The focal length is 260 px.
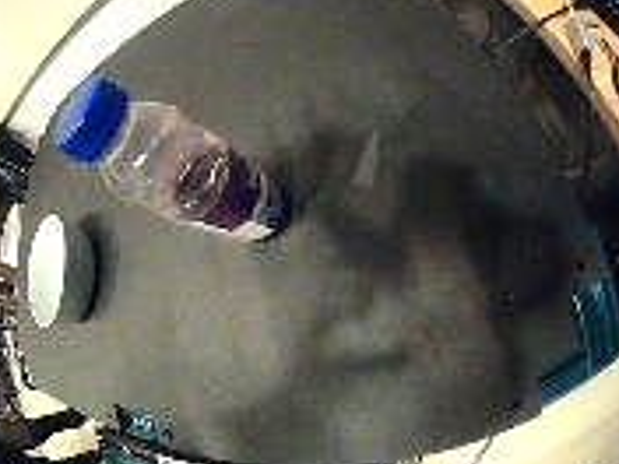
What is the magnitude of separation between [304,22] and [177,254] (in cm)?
36.6

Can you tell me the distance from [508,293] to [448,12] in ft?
1.094

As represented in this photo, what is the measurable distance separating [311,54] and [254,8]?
0.202 m

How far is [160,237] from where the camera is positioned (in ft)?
1.049

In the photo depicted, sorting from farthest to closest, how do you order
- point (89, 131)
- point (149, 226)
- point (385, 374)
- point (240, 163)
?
1. point (149, 226)
2. point (385, 374)
3. point (240, 163)
4. point (89, 131)

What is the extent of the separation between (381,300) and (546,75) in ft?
2.876

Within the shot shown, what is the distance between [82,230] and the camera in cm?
39.7

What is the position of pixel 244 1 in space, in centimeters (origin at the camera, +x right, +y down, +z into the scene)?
(-13.0, -43.2, 37.9)

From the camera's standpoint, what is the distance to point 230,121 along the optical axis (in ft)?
1.041

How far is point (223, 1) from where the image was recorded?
0.405m

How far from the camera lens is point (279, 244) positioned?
26.3 centimetres

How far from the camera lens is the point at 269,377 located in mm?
241

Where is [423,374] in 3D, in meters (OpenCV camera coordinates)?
(0.090, 0.119, 0.200)

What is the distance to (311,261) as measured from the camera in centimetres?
24.9

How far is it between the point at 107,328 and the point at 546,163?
56.1cm

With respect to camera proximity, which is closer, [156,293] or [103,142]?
[103,142]

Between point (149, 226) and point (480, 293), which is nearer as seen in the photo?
point (480, 293)

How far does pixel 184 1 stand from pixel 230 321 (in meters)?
0.742

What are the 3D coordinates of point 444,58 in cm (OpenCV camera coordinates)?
(15.4, -18.6, 23.5)

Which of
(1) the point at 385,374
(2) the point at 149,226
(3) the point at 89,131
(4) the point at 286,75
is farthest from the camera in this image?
(2) the point at 149,226

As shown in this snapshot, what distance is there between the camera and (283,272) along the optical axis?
0.841 ft

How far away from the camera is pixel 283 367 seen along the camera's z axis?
0.239 metres

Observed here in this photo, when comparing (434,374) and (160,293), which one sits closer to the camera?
(434,374)
